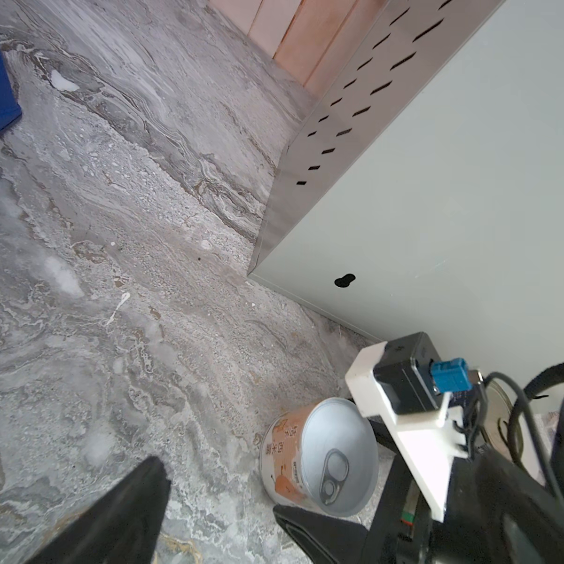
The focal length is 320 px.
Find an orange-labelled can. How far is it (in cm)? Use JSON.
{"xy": [318, 458], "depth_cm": 22.5}
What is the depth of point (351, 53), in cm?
52.7
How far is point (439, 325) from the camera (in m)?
0.349
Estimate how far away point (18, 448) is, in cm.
18.1
